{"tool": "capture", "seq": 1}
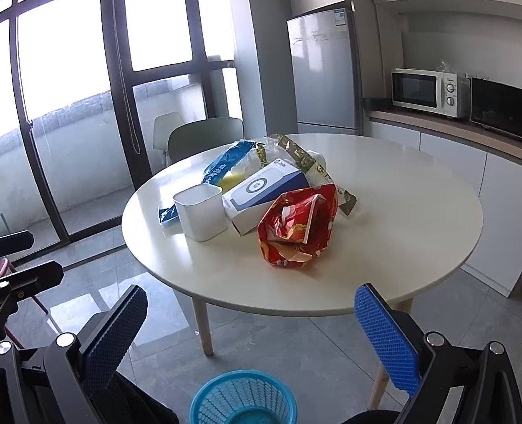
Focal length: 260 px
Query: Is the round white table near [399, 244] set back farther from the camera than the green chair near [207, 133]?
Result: no
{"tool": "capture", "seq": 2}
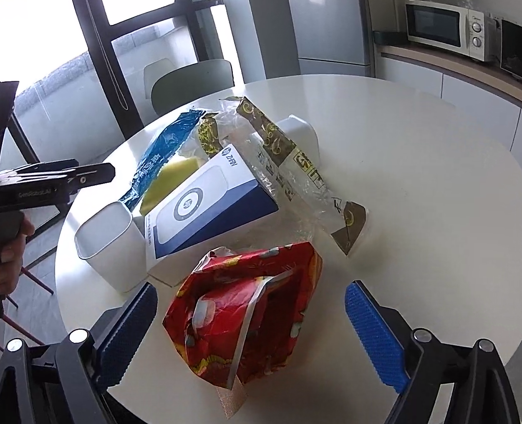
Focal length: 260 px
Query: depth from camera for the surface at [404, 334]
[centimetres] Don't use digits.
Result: seven centimetres
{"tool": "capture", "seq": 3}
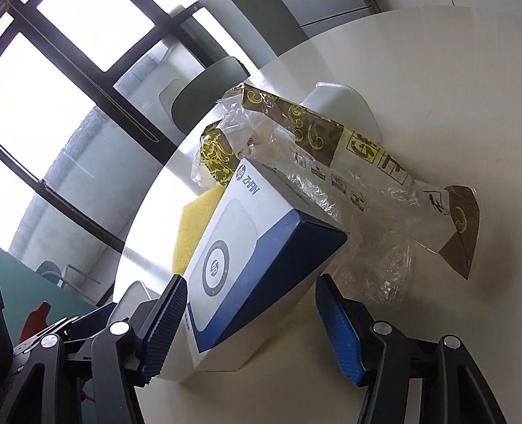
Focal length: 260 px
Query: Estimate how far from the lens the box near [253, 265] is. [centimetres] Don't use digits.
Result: eleven centimetres
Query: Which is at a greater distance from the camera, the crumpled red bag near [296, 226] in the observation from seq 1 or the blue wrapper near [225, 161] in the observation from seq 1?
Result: the blue wrapper
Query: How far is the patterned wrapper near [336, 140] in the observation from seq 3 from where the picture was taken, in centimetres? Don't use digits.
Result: thirteen centimetres
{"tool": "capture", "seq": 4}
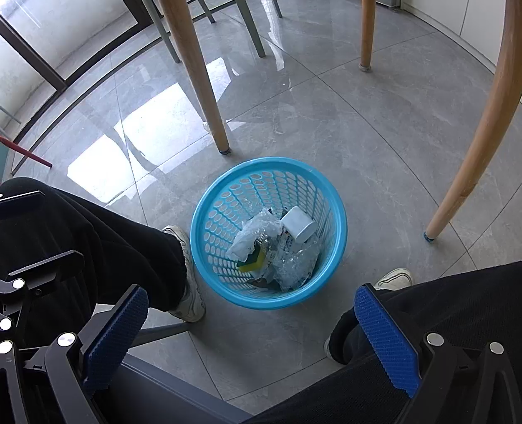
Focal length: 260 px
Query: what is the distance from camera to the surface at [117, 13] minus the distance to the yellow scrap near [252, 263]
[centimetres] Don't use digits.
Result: one hundred fifteen centimetres
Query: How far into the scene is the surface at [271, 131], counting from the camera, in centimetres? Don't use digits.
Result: seventy-nine centimetres
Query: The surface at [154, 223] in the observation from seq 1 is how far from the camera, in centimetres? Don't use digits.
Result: forty centimetres
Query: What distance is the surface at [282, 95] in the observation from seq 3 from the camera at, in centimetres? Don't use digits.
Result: thirty-seven centimetres
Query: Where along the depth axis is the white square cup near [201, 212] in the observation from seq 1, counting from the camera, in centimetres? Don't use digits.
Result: thirty-two centimetres
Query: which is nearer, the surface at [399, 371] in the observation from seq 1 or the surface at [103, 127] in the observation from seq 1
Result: the surface at [399, 371] in the observation from seq 1
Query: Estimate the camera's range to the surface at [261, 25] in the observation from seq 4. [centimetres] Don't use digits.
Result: one hundred six centimetres
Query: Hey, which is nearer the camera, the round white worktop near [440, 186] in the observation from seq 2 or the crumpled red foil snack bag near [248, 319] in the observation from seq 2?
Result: the crumpled red foil snack bag
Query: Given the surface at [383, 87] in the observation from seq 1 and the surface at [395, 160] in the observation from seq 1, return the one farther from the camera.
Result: the surface at [383, 87] in the observation from seq 1
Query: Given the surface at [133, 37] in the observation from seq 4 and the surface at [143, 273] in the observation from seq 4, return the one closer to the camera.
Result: the surface at [143, 273] in the observation from seq 4
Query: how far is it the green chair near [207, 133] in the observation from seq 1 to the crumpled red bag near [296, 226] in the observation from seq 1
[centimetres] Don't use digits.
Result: one hundred twenty-nine centimetres
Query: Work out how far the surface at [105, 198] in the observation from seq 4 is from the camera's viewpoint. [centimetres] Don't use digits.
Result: eighty-six centimetres
